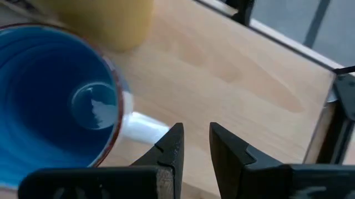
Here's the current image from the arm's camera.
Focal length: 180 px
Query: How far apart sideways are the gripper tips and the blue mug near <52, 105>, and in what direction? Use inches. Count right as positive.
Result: -5.1
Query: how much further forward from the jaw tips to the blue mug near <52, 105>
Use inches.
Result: 2.3
